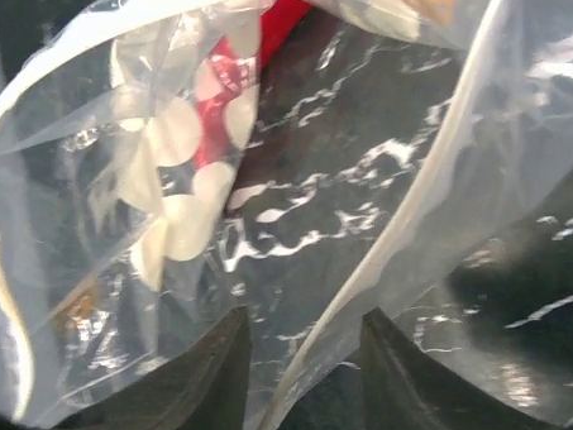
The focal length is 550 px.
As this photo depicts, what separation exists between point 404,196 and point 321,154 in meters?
0.046

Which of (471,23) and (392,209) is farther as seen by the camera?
(392,209)

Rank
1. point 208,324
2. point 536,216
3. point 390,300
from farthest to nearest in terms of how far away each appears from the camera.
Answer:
point 208,324 → point 390,300 → point 536,216

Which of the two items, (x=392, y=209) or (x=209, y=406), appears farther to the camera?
(x=392, y=209)

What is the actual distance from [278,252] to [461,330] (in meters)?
0.095

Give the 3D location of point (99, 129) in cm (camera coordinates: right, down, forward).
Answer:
(-11.4, -5.2, 34.4)

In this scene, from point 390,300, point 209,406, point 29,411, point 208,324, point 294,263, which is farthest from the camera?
point 29,411

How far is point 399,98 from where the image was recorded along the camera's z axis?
0.237 meters

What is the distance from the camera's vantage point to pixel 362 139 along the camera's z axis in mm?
246

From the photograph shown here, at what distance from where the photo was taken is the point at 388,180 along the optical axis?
23.9 centimetres

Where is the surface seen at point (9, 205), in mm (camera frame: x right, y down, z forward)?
(-195, -6, 395)

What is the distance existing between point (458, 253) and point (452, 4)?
0.325 ft

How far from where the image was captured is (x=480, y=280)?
0.708 ft

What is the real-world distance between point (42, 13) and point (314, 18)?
0.213 meters

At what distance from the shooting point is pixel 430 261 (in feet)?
0.737

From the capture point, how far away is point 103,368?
342 mm

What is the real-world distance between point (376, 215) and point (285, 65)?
8.8 centimetres

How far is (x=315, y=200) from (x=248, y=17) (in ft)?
0.282

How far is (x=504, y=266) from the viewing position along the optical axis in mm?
211

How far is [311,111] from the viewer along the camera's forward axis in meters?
0.261

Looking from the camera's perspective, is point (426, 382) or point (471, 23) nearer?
point (426, 382)

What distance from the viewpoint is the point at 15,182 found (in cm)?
39.1

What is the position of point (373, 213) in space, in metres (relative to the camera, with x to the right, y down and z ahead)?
(0.039, -0.001, 0.243)
